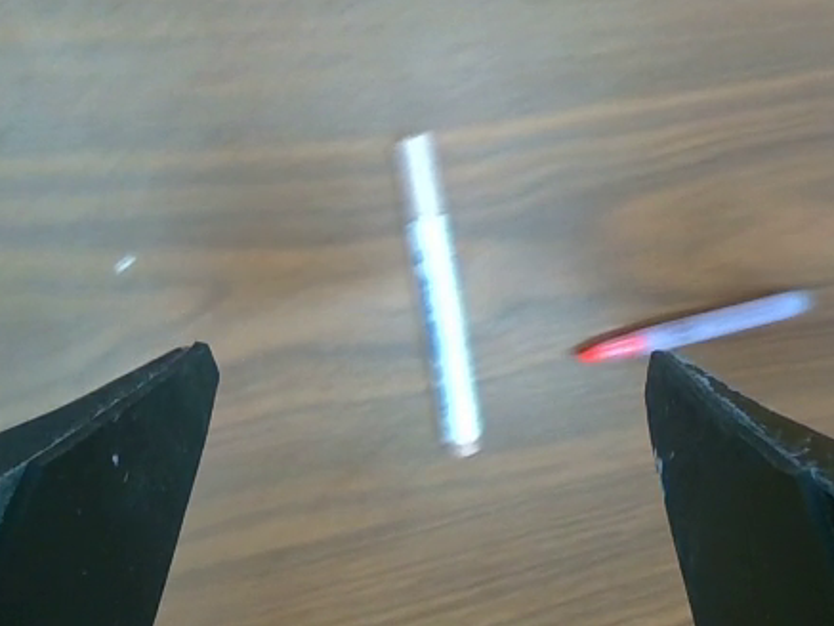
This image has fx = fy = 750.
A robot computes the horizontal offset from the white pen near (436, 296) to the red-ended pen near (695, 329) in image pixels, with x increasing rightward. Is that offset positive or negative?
positive
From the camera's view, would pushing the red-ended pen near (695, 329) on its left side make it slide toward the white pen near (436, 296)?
no
